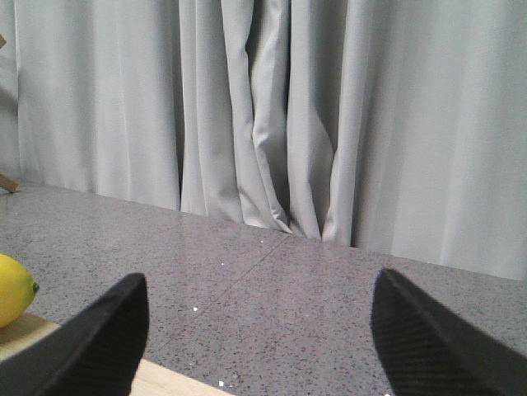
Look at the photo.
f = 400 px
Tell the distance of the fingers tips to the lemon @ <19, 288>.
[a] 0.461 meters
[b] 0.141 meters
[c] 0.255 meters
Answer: [c]
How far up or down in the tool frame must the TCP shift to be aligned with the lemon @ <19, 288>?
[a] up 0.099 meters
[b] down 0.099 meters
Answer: [b]
